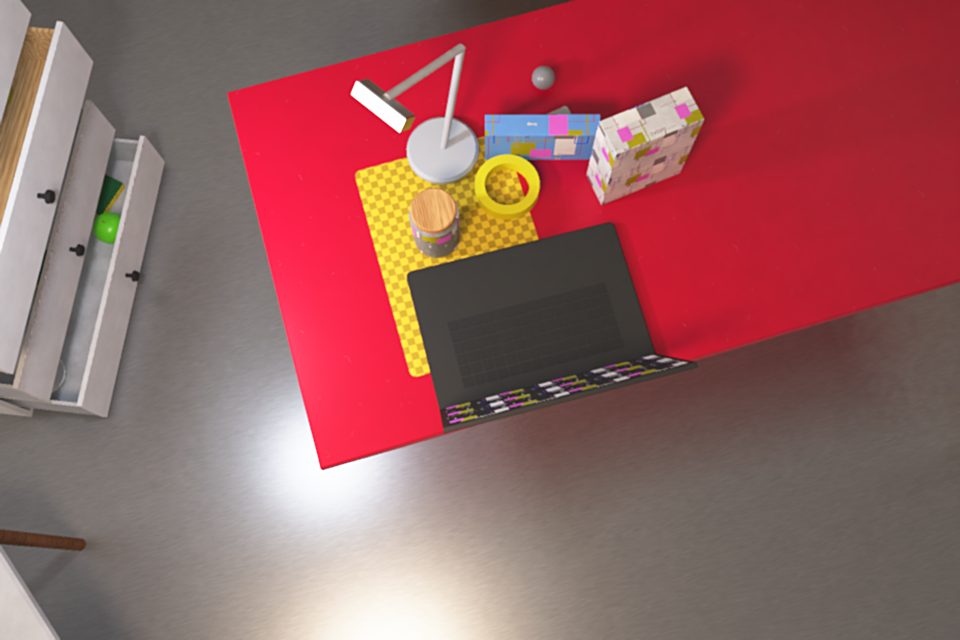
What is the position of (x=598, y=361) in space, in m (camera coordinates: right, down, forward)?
(0.188, 0.066, 1.478)

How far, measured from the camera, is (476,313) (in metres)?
1.503

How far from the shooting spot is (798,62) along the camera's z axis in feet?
5.365

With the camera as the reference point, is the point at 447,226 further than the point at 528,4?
No

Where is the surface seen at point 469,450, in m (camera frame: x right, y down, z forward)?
(-0.025, 0.308, 2.195)

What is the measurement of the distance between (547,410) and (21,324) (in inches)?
45.08

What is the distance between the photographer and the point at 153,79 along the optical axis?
2.475 metres

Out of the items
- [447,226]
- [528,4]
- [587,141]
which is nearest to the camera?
[447,226]

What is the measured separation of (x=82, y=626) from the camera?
2096mm

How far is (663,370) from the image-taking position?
1.262 meters

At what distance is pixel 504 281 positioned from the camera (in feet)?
4.977

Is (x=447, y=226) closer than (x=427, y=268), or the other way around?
(x=447, y=226)

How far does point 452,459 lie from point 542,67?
0.980m

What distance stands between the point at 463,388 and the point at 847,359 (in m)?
1.198

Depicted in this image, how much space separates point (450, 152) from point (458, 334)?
318mm

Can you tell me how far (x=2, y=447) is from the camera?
221.0 cm

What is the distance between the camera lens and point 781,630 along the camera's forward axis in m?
2.077
